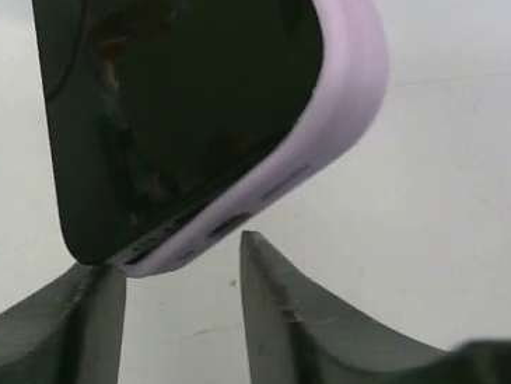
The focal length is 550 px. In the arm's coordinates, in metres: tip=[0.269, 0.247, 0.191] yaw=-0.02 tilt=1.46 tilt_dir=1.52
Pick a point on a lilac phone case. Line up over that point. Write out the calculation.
Lilac phone case: pixel (345, 49)
Going straight down, the gripper lands at: (121, 380)
Error right in the image ≈ 0.006 m
Error up in the image ≈ -0.011 m, ignoring height (the point only appears above the landing spot because of the viewpoint)
Image right, in the arm's axes = (cos(yaw), sin(yaw)) = (cos(-0.02), sin(-0.02)) = (1.000, -0.020)
Image up, in the arm's axes = (-sin(yaw), cos(yaw)) = (0.020, 1.000)
Move = error right × image right + error up × image up = 0.006 × (1.000, -0.020) + (-0.011) × (0.020, 1.000) = (0.006, -0.011) m
Target = tip + move = (0.269, 0.247) + (0.006, -0.011) = (0.275, 0.236) m
Distance to move = √(0.006² + (-0.011)²) = 0.013 m
Lined up before the move (within 0.02 m)? 0.013 < 0.02, so yes
